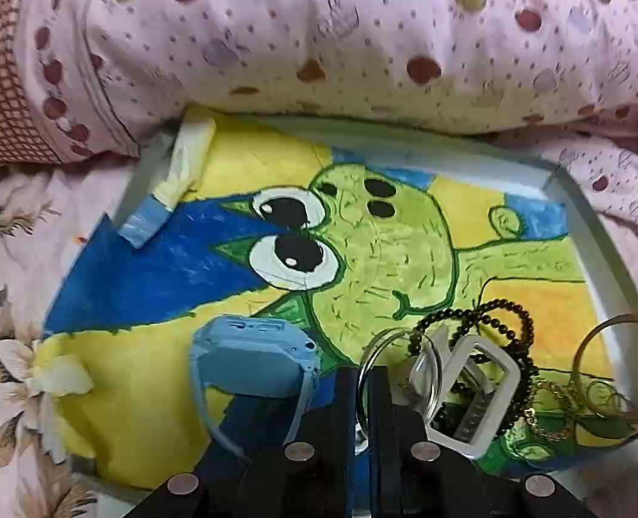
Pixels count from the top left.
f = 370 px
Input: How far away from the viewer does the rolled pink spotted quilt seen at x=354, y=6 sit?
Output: 6.4 inches
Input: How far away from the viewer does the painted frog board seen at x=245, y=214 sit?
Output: 9.8 inches
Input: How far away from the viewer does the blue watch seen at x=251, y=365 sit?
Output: 6.0 inches
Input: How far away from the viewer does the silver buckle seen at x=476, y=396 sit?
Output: 6.8 inches
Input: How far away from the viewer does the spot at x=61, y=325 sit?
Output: 5.3 inches
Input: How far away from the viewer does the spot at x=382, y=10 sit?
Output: 6.5 inches
